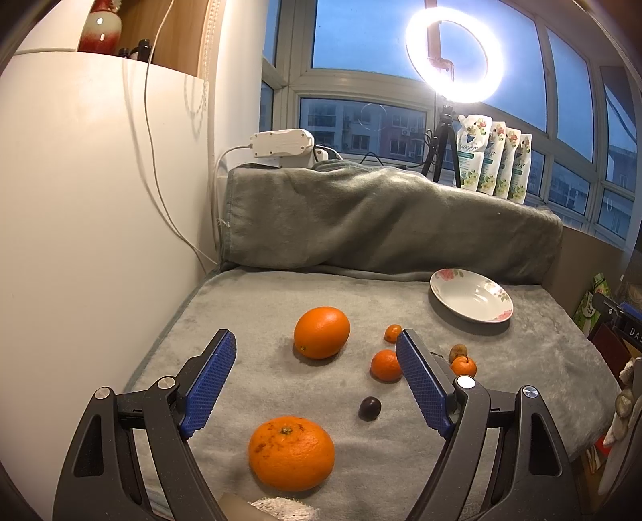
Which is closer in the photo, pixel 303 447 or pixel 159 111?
pixel 303 447

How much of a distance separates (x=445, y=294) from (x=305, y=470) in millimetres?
389

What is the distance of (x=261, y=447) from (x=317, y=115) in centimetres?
123.6

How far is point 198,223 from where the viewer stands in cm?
41.9

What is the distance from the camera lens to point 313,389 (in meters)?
0.25

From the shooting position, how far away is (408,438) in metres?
0.19

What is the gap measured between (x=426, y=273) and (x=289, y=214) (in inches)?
12.10

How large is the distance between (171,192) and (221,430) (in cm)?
33.1

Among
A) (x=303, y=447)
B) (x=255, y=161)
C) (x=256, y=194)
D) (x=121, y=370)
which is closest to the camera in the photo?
(x=303, y=447)

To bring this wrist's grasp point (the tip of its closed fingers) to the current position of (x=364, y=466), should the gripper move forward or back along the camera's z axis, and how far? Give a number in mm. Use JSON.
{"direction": "forward", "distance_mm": 37}

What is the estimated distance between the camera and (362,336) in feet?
1.11

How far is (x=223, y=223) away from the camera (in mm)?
422

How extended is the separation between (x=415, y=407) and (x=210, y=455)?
0.22 metres

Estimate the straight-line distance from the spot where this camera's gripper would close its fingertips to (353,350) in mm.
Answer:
204

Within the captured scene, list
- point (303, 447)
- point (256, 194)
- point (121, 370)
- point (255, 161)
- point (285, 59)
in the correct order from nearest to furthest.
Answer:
1. point (303, 447)
2. point (121, 370)
3. point (256, 194)
4. point (255, 161)
5. point (285, 59)

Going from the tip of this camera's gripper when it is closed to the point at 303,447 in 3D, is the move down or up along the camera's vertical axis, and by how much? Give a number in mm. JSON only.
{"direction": "down", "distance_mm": 102}

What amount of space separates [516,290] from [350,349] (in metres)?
0.46

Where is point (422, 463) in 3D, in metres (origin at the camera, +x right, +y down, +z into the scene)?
(0.103, 0.191, 0.163)

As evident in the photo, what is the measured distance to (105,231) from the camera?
0.20 metres

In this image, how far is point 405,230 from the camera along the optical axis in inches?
17.55

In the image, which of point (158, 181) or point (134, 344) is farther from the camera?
point (158, 181)

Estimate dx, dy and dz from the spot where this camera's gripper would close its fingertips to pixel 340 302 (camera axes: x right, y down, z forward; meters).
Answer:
(0.040, 0.026, 0.275)

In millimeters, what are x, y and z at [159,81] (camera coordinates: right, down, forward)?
(-217, -258, 216)

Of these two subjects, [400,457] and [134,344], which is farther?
[134,344]

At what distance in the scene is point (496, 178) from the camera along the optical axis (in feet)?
1.73

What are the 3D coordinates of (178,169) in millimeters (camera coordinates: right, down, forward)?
(-220, -155, 329)

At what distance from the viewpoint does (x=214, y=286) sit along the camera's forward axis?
0.42 meters
